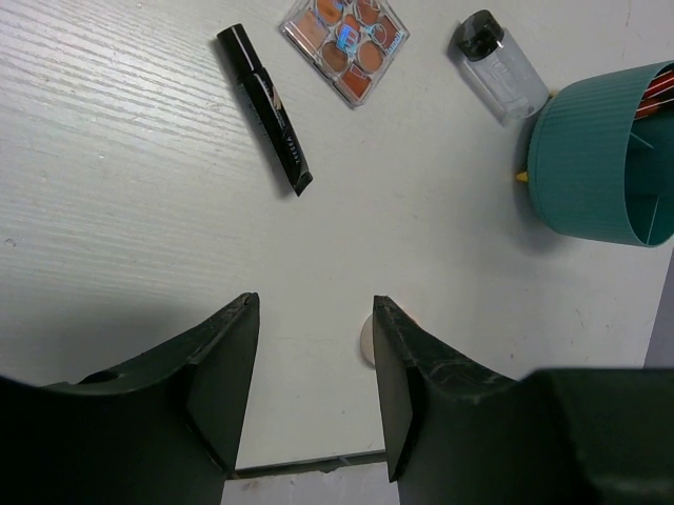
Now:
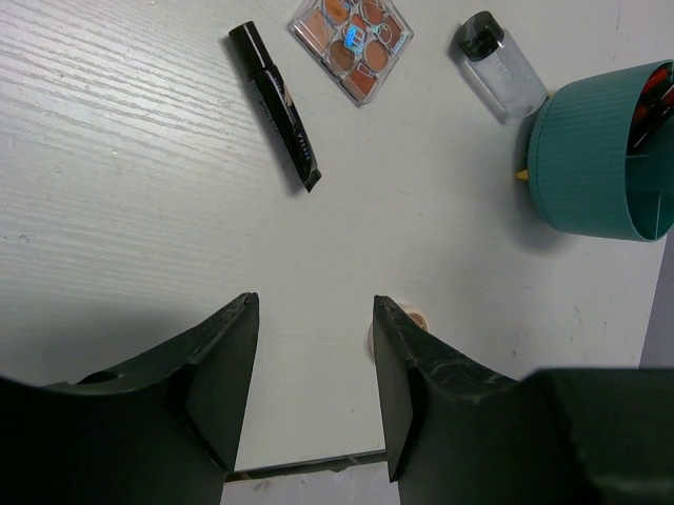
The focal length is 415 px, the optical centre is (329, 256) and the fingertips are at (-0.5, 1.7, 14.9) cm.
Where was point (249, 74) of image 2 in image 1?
[238, 77]
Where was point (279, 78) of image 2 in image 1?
[268, 81]
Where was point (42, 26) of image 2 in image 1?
[27, 31]
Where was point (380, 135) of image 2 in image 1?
[374, 137]
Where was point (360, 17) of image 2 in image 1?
[354, 17]
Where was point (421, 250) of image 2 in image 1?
[417, 253]
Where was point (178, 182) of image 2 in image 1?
[166, 186]
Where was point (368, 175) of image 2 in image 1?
[361, 177]
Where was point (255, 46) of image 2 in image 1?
[244, 49]
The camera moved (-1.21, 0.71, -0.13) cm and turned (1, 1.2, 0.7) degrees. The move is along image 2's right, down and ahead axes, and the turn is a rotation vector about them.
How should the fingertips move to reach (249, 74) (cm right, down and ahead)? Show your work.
In image 1: (238, 77)
Lens distortion: small
With the camera's turn undone = (238, 77) rotated by (-1, -1.2, -0.7) degrees = (227, 86)
Shift in x = 227 - 249 = -22 px
Pixels from centre = 227 - 329 = -102 px
Depth = (focal length * move right - pixels from centre * move ahead) / shift = (415 * (-1.21) - (-102) * (-0.13)) / (-22) = (-502.15 - 13.26) / (-22) = -515.41 / (-22) = 23.4 cm
Right of the camera = (x - centre x) * depth / focal length = (249 - 329) * 23.4 / 415 = -4.5 cm
Down from the camera = (y - centre y) * depth / focal length = (74 - 256) * 23.4 / 415 = -10.3 cm
From the fingertips = (right, down, depth) - fingertips = (-4.5, -10.3, 23.4) - (-0.5, 1.7, 14.9) = (-4.0, -12.0, 8.5) cm
Between the fingers? no
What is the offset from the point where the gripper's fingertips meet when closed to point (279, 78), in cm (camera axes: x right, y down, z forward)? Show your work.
In image 1: (268, 81)
Lens distortion: small
With the camera's turn undone = (268, 81) rotated by (-1, -1.2, -0.7) degrees = (257, 90)
Shift in x = 257 - 279 = -22 px
Pixels from centre = 257 - 329 = -72 px
Depth = (focal length * move right - pixels from centre * move ahead) / shift = (415 * (-1.21) - (-72) * (-0.13)) / (-22) = (-502.15 - 9.36) / (-22) = -511.51 / (-22) = 23.3 cm
Right of the camera = (x - centre x) * depth / focal length = (279 - 329) * 23.3 / 415 = -2.8 cm
Down from the camera = (y - centre y) * depth / focal length = (78 - 256) * 23.3 / 415 = -10.0 cm
From the fingertips = (right, down, depth) - fingertips = (-2.8, -10.0, 23.3) - (-0.5, 1.7, 14.9) = (-2.3, -11.7, 8.4) cm
Between the fingers? no
